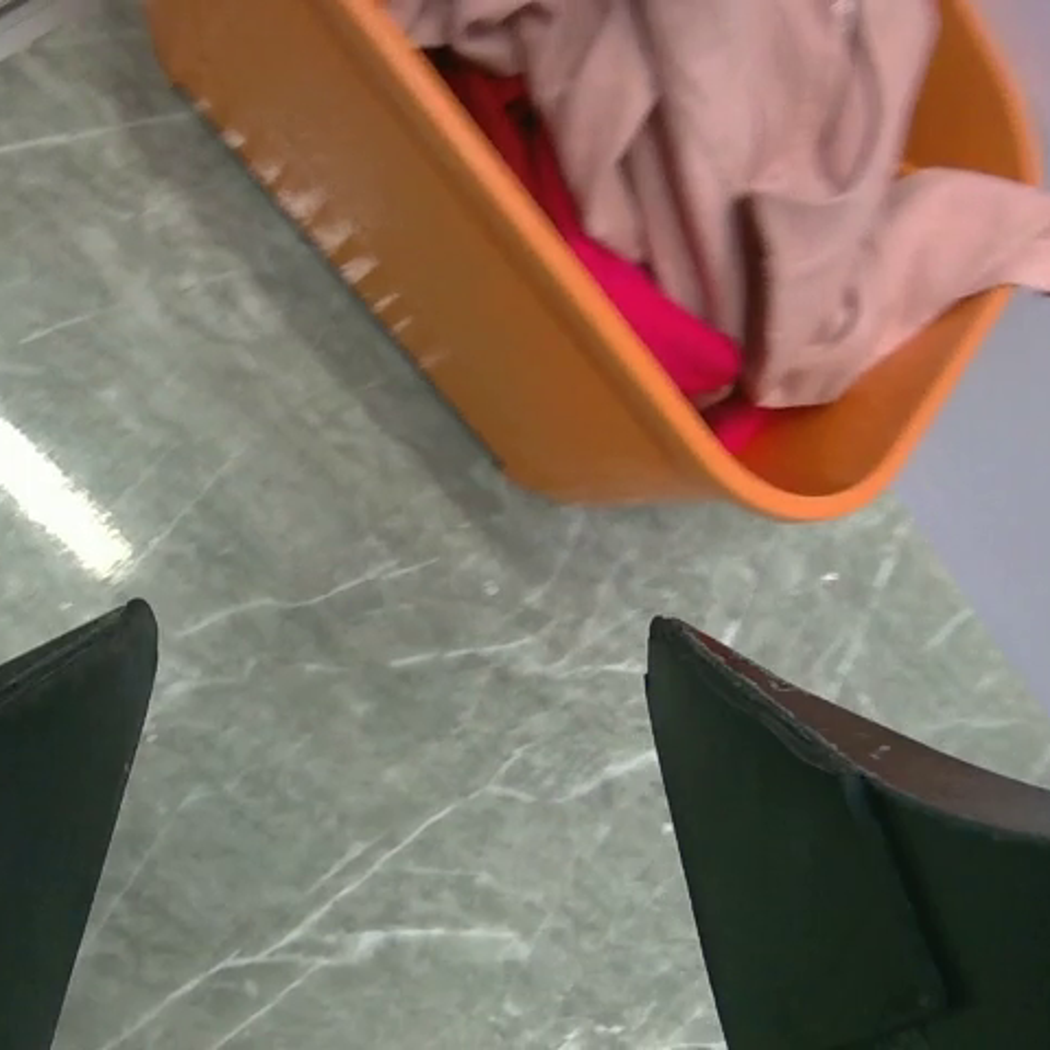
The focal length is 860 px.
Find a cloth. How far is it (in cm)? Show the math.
Location: (701, 359)
Opposite edges: (458, 58), (726, 390)
Size in the image = sqrt((726 - 458)^2 + (390 - 58)^2) = 427 px
Real size ≈ 17.0 cm
Depth = focal length * real size / size in the image = 860 * 17.0 / 427 = 34.2 cm
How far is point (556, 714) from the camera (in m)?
0.457
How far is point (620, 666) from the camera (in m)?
0.477
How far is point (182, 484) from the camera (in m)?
0.379
